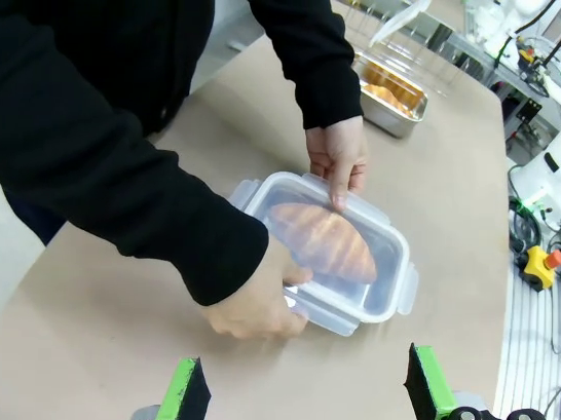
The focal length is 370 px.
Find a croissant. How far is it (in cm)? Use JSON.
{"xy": [324, 240], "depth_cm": 42.0}
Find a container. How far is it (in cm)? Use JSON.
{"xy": [337, 303], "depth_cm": 37.7}
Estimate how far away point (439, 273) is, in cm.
51.7
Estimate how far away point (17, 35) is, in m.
0.178
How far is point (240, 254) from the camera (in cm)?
28.5
